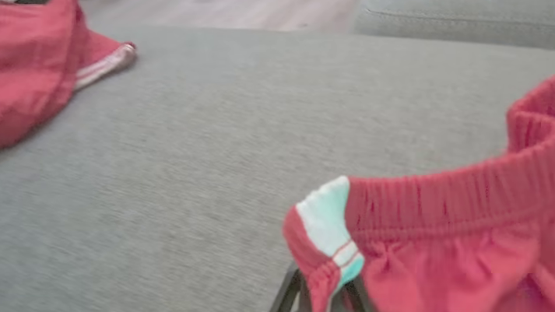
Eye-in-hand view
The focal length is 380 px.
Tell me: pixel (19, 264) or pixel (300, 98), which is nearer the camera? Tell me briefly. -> It looks like pixel (19, 264) is nearer.
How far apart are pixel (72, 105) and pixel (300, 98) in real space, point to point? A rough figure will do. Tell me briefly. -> Best guess: 15cm.
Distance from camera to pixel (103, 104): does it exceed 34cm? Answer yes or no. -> No
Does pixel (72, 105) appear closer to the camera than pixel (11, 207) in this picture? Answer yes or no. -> No
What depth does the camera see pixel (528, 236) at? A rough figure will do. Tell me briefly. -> I'd say 11cm.
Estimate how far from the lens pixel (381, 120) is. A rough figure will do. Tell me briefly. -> About 19cm.
